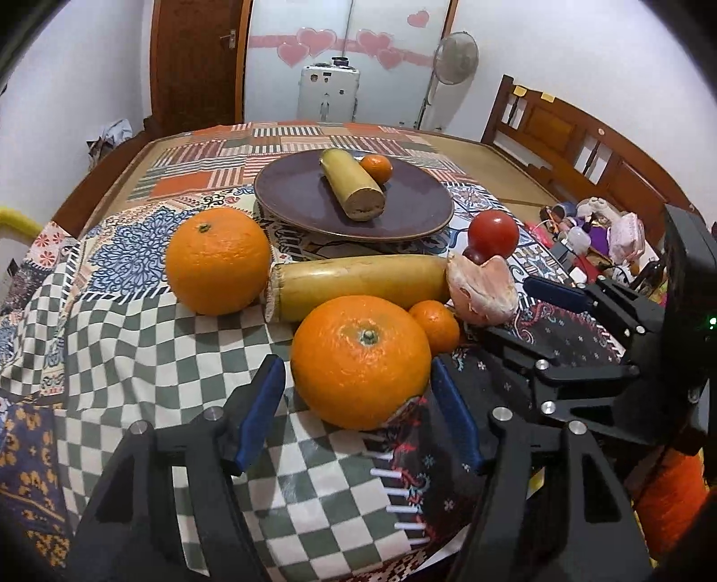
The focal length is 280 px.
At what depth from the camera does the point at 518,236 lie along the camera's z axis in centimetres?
21.7

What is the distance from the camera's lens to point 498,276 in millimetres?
184

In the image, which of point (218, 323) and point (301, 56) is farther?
point (301, 56)

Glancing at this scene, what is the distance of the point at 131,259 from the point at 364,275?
0.670 ft

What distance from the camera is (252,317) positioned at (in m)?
0.16

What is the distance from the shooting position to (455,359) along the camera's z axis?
158 millimetres

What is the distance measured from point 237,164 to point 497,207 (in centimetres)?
72.9

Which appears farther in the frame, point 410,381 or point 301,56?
point 301,56

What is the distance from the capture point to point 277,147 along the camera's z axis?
83.6 cm

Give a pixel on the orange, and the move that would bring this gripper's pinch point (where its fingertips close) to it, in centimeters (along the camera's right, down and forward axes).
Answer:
(361,361), offset (0.1, -0.9, -3.4)

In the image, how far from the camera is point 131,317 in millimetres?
142

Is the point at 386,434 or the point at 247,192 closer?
the point at 386,434

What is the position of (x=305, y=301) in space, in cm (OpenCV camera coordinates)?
(-2.8, 0.7, 14.1)

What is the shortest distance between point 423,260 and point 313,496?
142 mm

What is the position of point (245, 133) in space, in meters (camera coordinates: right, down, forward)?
(-0.464, -0.637, 0.927)

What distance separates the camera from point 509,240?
0.21 metres

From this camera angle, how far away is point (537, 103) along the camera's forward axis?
3.295 ft

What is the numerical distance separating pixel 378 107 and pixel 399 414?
2.31 meters
